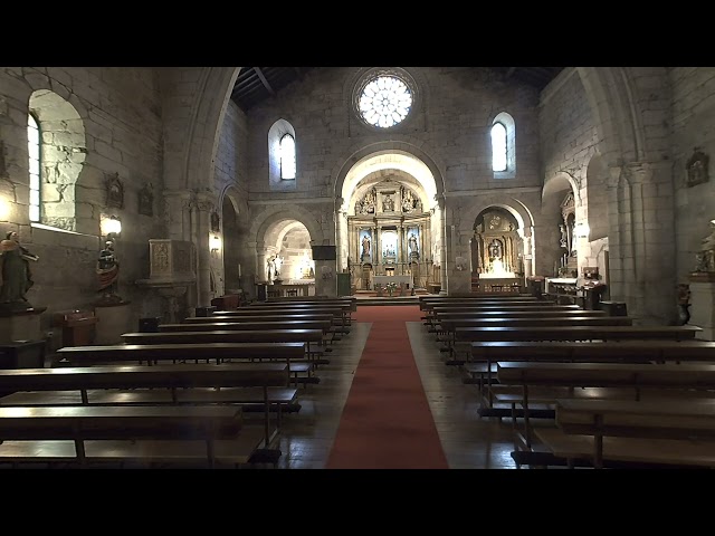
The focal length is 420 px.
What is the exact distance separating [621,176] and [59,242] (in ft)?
36.9

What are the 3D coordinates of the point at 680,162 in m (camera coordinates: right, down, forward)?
(6.65, -2.17, 8.72)

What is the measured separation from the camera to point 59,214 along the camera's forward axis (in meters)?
7.94

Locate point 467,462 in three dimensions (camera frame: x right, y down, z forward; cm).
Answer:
(76, 135, 293)

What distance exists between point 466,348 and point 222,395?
12.9ft

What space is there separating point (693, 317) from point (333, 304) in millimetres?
6759

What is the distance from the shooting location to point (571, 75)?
527 inches

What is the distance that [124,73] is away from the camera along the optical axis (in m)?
9.40

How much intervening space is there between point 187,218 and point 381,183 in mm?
13745

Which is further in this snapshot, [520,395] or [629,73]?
[629,73]

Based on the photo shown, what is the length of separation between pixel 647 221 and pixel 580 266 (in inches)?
180

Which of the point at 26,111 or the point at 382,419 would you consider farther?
the point at 26,111

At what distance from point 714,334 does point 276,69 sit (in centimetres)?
1498

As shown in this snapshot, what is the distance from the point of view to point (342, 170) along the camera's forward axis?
16.8 metres

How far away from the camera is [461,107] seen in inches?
646

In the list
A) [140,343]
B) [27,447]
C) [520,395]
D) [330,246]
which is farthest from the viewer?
[330,246]

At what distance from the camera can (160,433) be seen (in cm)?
200

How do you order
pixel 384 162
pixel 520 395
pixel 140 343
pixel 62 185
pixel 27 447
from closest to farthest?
pixel 27 447
pixel 520 395
pixel 140 343
pixel 62 185
pixel 384 162

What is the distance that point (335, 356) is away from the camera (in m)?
6.79

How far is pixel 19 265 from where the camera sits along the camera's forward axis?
19.0 feet

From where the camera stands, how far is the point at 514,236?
19297 millimetres

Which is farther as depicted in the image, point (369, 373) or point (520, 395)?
point (369, 373)

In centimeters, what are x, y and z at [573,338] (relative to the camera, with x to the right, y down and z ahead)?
(244, 80, 478)
